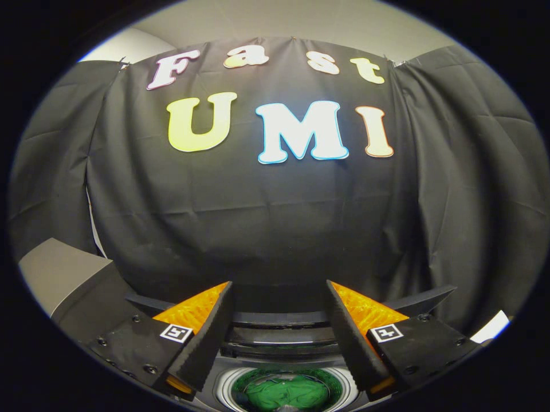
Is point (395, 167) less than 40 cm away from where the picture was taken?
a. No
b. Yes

a

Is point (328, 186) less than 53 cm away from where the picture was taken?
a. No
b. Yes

a

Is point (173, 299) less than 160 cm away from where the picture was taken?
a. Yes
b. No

a

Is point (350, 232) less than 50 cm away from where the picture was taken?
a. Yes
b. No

b

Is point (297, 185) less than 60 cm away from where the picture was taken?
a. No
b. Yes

a

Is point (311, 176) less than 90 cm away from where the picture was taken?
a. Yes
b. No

a

